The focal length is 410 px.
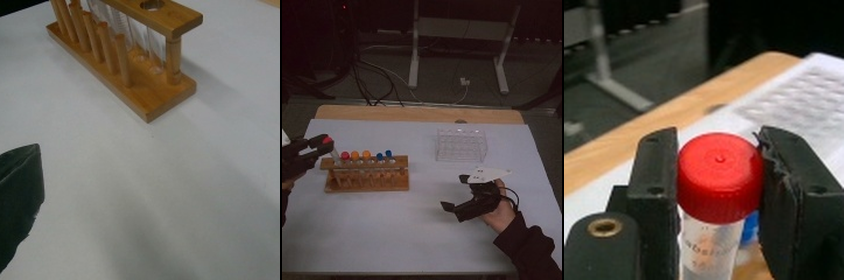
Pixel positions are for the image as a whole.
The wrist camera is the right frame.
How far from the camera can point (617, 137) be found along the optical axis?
590 mm

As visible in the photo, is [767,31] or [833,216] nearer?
[833,216]

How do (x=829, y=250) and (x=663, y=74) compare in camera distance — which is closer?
(x=829, y=250)

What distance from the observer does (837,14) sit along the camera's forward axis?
126.5 cm

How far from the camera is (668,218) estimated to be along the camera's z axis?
7.7cm

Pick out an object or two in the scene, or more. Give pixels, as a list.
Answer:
- red-capped tube (710, 235)

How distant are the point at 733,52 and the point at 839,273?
1.682 metres

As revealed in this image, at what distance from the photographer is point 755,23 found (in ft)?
5.310

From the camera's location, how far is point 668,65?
7.340ft

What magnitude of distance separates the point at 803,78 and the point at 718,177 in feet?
1.519

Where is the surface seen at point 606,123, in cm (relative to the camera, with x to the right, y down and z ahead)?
(-42.0, -6.8, 174.5)

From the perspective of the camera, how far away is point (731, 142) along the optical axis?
10.5 cm

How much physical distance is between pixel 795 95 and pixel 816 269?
0.433 metres

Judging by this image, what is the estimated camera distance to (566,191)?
0.491 meters

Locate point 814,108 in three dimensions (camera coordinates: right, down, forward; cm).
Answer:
(12.4, -3.5, 47.4)

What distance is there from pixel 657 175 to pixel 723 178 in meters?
0.017

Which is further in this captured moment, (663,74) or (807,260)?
(663,74)

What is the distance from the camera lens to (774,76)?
0.738 meters
